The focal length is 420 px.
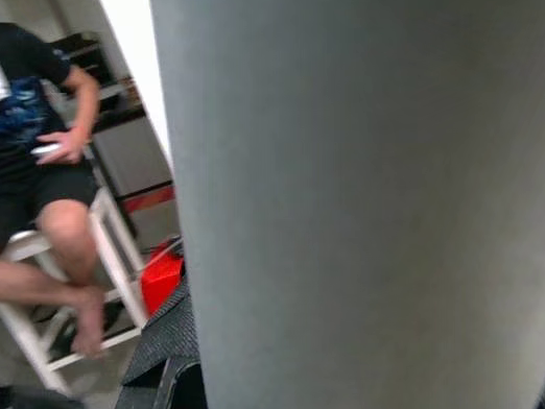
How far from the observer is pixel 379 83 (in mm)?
39

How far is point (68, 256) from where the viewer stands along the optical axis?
3.924ft

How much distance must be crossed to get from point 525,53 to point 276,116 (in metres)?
0.024

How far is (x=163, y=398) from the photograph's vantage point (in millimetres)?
63

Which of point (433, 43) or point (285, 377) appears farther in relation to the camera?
point (285, 377)

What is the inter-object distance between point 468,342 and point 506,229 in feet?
0.052

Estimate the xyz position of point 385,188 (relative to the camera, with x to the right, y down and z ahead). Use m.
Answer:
(0.011, -0.002, 0.042)

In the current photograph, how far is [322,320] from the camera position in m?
0.051

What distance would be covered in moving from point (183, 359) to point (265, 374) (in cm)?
1.6

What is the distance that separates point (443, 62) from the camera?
3.7 cm

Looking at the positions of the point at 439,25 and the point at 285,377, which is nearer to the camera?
the point at 439,25

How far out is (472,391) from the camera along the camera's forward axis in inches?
2.21

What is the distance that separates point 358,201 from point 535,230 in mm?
20

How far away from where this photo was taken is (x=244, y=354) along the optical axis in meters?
0.058

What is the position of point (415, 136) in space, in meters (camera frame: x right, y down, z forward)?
(0.014, -0.007, 0.040)

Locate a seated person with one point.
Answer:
(23,142)

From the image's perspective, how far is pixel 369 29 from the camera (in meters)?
0.037
